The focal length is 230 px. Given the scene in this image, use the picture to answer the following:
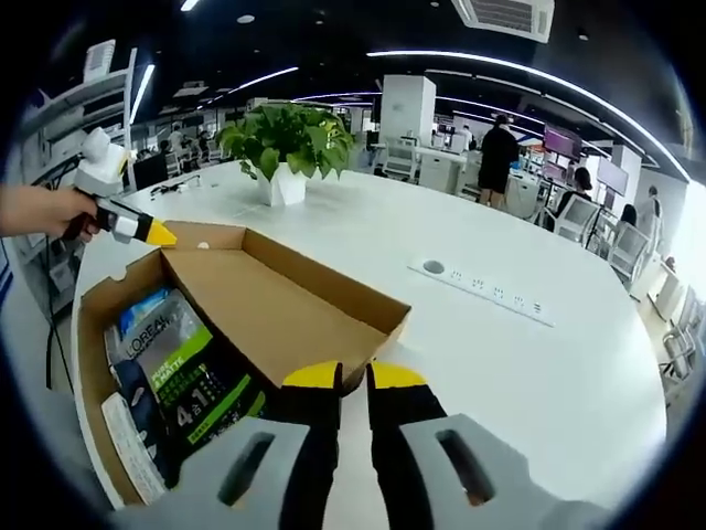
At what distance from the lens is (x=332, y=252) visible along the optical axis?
0.43 meters

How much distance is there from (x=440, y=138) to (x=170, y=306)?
5796 mm

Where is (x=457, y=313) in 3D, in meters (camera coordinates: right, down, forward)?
(0.148, 0.074, 0.304)

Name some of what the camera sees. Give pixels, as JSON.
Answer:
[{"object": "open brown cardboard shoe box", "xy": [94, 375]}]

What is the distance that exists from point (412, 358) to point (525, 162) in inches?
222.84

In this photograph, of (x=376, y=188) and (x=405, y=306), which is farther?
(x=376, y=188)

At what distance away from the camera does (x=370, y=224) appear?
1.790 ft

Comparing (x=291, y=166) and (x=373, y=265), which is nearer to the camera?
(x=373, y=265)

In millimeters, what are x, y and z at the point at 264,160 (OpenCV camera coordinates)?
(-196, -221, 451)

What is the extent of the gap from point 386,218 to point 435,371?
1.418 feet

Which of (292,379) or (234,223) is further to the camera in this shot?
(234,223)

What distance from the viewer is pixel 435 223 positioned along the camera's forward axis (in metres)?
0.58

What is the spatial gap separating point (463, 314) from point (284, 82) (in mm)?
6811

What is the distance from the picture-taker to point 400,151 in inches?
114.97

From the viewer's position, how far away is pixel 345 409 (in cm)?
18.7

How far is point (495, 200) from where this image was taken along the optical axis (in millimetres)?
2229

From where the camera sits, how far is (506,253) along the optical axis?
0.47 meters

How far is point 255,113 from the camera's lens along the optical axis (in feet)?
1.43
